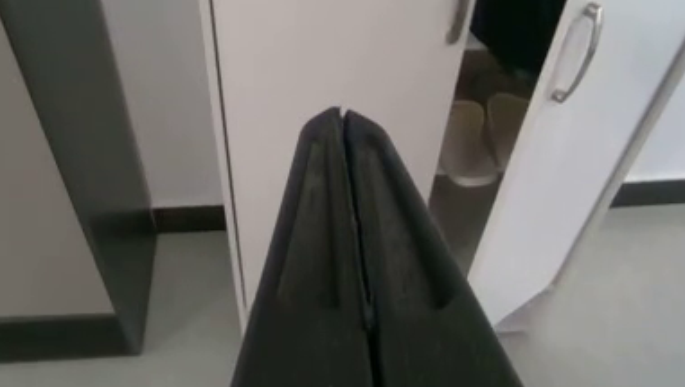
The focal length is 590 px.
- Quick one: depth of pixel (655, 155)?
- 108.9cm.
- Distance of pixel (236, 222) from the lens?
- 69.5cm.
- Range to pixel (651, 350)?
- 97.2cm.
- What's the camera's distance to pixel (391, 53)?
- 54.1cm.
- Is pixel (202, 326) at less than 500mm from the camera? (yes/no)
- No.
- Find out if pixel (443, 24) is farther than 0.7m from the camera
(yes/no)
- No.
